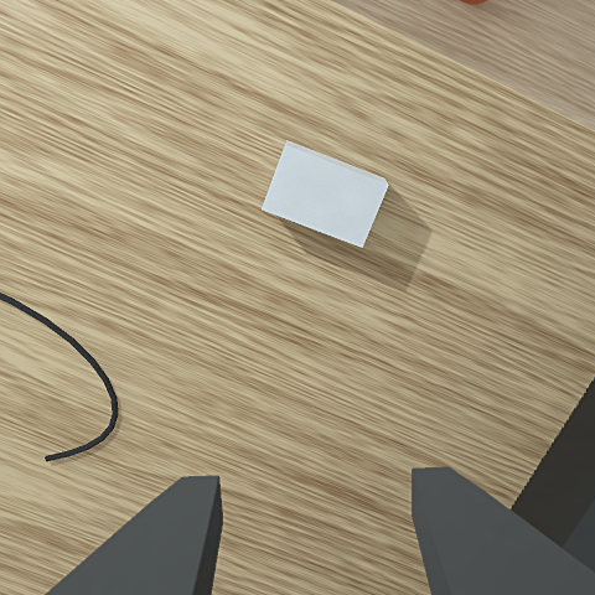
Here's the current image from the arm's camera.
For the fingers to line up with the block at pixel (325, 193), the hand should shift 1.2 cm to the right.
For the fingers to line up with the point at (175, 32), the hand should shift 7.6 cm to the left.
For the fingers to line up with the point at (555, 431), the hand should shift 17.4 cm to the right.
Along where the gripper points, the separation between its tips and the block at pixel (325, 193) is 29.7 cm.
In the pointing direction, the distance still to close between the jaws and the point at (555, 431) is 32.2 cm.
